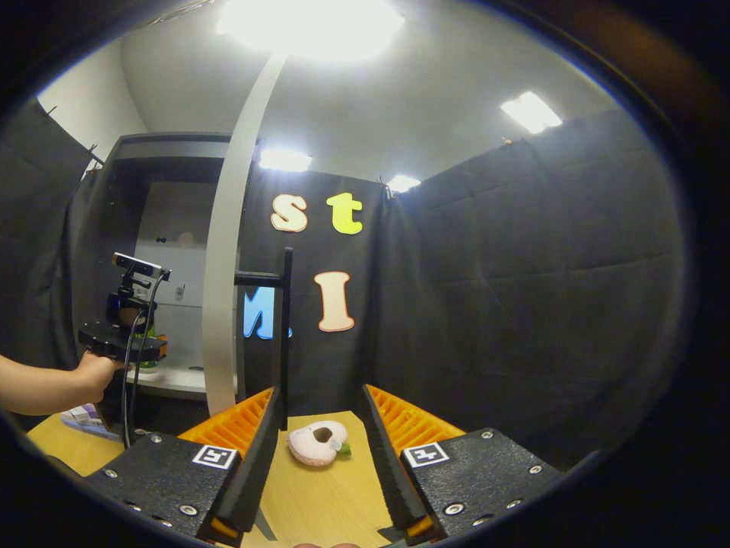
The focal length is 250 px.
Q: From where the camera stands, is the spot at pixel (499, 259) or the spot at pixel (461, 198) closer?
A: the spot at pixel (499, 259)
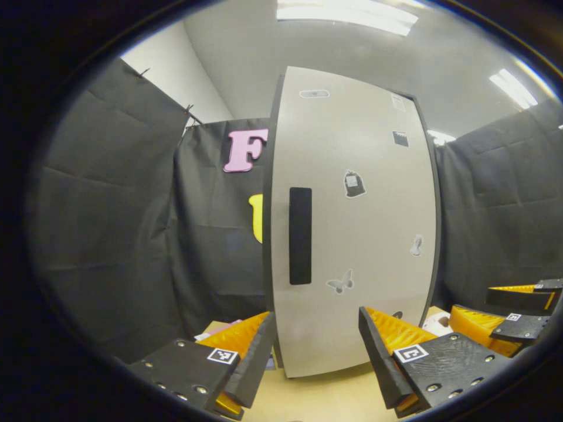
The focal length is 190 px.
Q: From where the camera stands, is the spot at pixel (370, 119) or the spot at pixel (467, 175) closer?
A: the spot at pixel (370, 119)
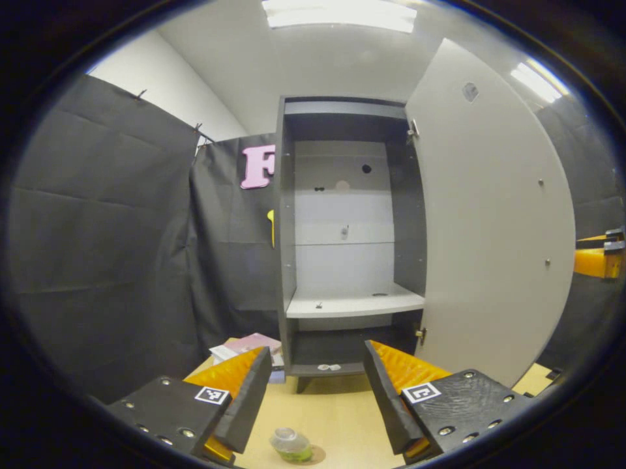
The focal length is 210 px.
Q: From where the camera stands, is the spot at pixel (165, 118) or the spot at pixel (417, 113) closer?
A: the spot at pixel (417, 113)
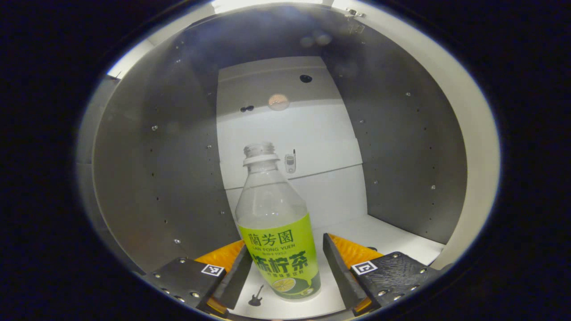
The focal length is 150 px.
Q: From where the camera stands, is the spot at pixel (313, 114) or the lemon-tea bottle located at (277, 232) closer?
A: the lemon-tea bottle located at (277, 232)
